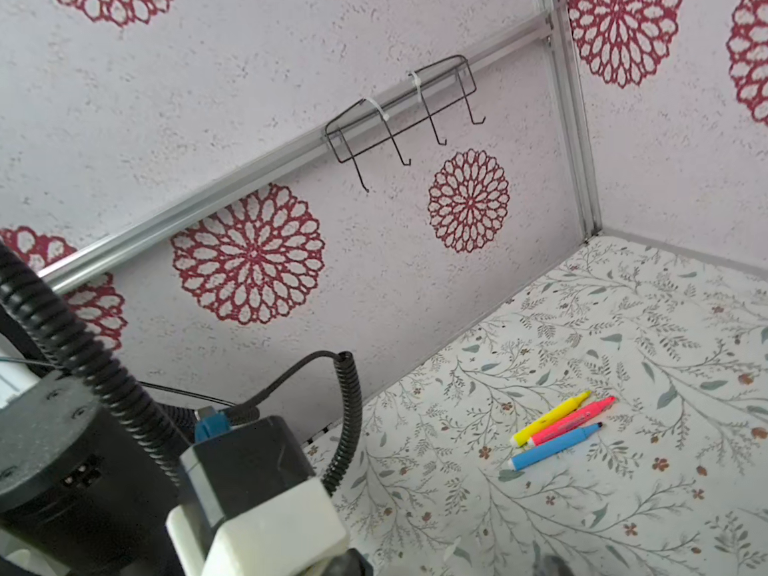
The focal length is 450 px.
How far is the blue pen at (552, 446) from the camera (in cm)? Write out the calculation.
Physical size ≈ 11.8 cm
Endpoints: (511, 466), (600, 424)
Apparent size = √((600 - 511)² + (466 - 424)²) = 98 px
Depth = focal length · physical size / apparent size = 450 · 11.8 / 98 = 54.2 cm
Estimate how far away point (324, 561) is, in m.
0.125
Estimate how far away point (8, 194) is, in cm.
51.1
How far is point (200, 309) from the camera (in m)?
0.650
